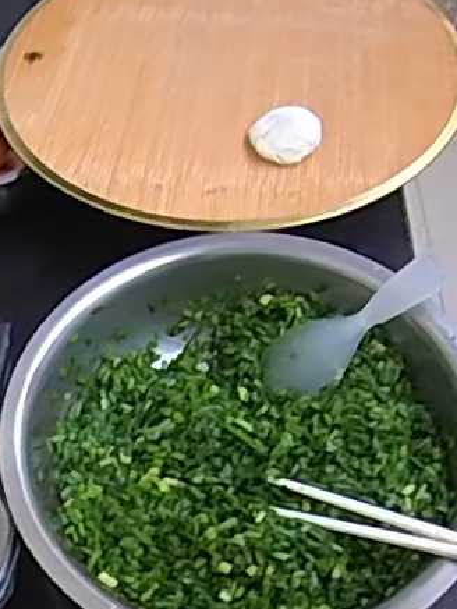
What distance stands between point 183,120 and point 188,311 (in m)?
0.184

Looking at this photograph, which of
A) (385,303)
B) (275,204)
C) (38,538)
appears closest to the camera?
(38,538)

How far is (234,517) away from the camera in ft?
1.804

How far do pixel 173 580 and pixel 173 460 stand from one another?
0.291ft

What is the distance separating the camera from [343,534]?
1.766 feet

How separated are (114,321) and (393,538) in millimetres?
288

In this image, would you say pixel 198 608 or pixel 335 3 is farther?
pixel 335 3

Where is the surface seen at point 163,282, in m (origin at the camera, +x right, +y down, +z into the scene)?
(-0.055, -0.018, 0.675)

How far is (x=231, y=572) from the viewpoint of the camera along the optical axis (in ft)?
1.742

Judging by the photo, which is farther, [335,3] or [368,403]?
[335,3]

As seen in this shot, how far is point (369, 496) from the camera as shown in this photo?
0.551 meters

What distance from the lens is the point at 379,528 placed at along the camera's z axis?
52.2 cm

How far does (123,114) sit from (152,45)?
110 mm

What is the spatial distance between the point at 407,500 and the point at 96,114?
45.6cm

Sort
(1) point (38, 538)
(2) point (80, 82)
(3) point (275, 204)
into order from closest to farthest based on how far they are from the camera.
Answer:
(1) point (38, 538)
(3) point (275, 204)
(2) point (80, 82)

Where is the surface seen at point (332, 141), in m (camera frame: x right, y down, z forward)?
(0.091, -0.143, 0.732)

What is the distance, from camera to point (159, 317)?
0.692 m

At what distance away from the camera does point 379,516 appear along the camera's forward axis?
528mm

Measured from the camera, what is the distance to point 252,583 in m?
0.524

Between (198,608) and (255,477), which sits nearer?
(198,608)

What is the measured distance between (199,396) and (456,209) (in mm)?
1303

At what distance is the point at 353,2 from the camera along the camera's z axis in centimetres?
88.8

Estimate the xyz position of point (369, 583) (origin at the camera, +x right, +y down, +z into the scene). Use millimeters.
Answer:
(95, 187, 530)
